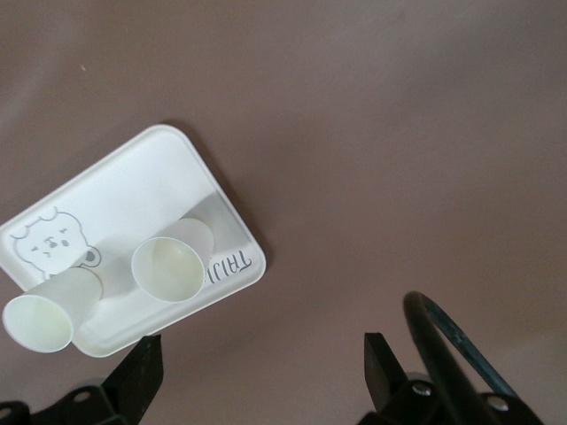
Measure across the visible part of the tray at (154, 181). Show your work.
True size: about 22.2 cm
Edges: (77, 176), (174, 322)
Size in pixels = sqrt((174 - 77)^2 + (322 - 176)^2) = 175 px
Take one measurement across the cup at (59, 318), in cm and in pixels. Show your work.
True size: about 7.0 cm
Edges: (41, 284), (71, 339)
Size in pixels = sqrt((71 - 41)^2 + (339 - 284)^2) = 63 px
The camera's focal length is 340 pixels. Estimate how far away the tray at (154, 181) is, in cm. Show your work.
Depth = focal length * true size / size in pixels = 340 * 22.2 / 175 = 43.1 cm
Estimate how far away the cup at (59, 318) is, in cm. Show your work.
Depth = focal length * true size / size in pixels = 340 * 7.0 / 63 = 37.8 cm
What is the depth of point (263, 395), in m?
0.514
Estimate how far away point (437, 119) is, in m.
0.369
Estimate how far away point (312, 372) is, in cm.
49.4
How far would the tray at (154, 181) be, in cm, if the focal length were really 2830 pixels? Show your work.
Depth = focal length * true size / size in pixels = 2830 * 22.2 / 175 = 359.0 cm
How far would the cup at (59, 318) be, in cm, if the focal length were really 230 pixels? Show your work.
Depth = focal length * true size / size in pixels = 230 * 7.0 / 63 = 25.6 cm
